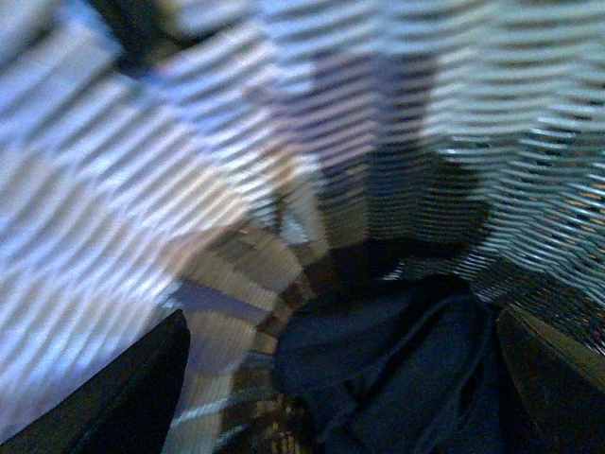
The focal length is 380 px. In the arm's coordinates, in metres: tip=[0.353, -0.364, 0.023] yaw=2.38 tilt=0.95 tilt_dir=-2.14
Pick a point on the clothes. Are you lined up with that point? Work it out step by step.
Clothes: at (407, 368)
Going straight down, the gripper lands at: (378, 366)
Error right in the image ≈ 0.023 m
Error up in the image ≈ -0.001 m
Image right, in the arm's axes = (cos(yaw), sin(yaw)) = (cos(2.38), sin(2.38)) = (-0.724, 0.690)
Image up, in the arm's axes = (-sin(yaw), cos(yaw)) = (-0.690, -0.724)
Move = error right × image right + error up × image up = 0.023 × (-0.724, 0.690) + (-0.001) × (-0.690, -0.724) = (-0.016, 0.017) m
Goal = tip + move = (0.353, -0.364) + (-0.016, 0.017) = (0.337, -0.347) m
Distance to move = √((-0.016)² + 0.017²) = 0.023 m
Lined up (within 0.02 m)? 0.023 ≥ 0.02, so no
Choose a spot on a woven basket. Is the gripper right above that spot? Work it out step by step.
Woven basket: at (142, 169)
Going straight down, the gripper lands at: (378, 366)
Error right in the image ≈ -0.069 m
Error up in the image ≈ 0.055 m
Image right, in the arm's axes = (cos(yaw), sin(yaw)) = (cos(2.38), sin(2.38)) = (-0.724, 0.690)
Image up, in the arm's axes = (-sin(yaw), cos(yaw)) = (-0.690, -0.724)
Move = error right × image right + error up × image up = -0.069 × (-0.724, 0.690) + 0.055 × (-0.690, -0.724) = (0.012, -0.087) m
Goal = tip + move = (0.353, -0.364) + (0.012, -0.087) = (0.365, -0.451) m
Distance to move = √(0.012² + (-0.087)²) = 0.088 m
Lined up (within 0.02 m)? 0.088 ≥ 0.02, so no
